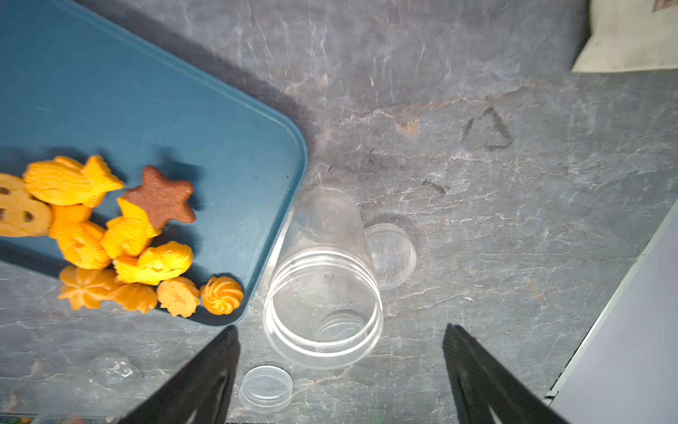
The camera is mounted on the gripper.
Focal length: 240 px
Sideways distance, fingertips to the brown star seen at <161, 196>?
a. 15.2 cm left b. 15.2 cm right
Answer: a
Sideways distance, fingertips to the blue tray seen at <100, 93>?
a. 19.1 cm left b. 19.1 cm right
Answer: a
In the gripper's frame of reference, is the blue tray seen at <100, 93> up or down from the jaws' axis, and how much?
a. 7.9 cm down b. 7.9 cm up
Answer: b
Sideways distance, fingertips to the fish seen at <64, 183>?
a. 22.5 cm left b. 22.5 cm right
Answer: a
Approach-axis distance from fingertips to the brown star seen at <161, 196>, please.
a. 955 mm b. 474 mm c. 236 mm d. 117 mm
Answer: d
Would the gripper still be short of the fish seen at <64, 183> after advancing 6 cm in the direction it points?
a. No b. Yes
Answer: b
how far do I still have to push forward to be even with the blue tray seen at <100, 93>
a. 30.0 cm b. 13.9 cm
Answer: b
